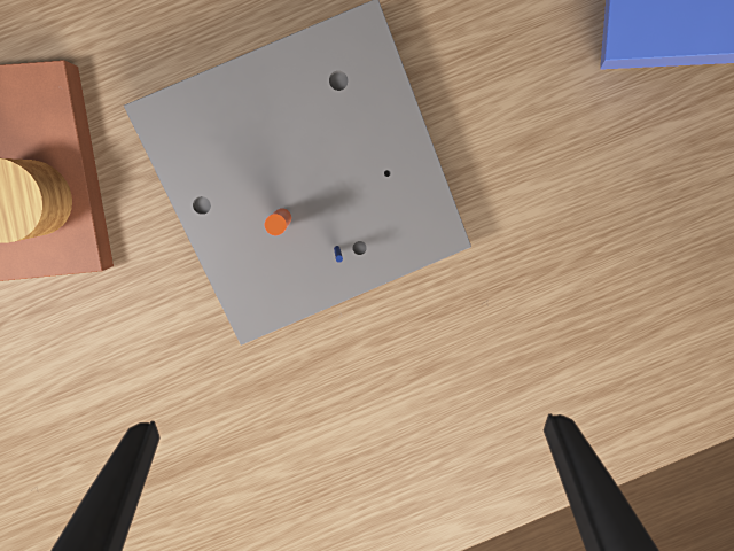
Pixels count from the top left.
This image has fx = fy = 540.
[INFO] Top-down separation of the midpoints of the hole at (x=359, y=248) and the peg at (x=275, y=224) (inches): 2.1
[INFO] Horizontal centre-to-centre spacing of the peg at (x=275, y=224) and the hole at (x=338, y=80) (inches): 3.6
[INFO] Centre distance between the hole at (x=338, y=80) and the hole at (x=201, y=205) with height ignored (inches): 4.5
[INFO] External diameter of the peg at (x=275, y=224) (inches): 0.5
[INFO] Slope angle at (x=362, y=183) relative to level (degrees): 0
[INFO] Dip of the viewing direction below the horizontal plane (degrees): 79
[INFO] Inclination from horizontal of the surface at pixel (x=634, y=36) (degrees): 23
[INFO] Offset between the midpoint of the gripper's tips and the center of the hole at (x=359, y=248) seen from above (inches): 1.0
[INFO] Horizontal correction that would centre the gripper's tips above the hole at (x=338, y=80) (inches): 4.8
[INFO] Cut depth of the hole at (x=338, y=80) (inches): 0.3
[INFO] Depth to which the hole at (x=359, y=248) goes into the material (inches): 0.2
